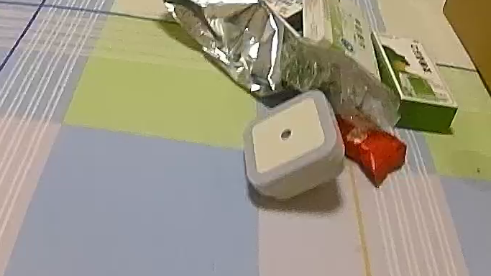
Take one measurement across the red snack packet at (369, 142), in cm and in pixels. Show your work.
Physical span ≈ 5.7 cm
Opposite edges: (344, 117), (396, 170)
Span in pixels = √((396 - 344)² + (170 - 117)²) = 74 px
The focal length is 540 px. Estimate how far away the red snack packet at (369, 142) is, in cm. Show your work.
Distance from the camera = focal length × physical span / span in pixels = 540 × 5.7 / 74 = 41.6 cm
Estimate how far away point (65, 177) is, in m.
0.351
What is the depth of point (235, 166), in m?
0.386
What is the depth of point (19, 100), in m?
0.401
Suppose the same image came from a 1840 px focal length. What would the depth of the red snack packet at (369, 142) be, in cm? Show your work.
Distance from the camera = focal length × physical span / span in pixels = 1840 × 5.7 / 74 = 141.7 cm
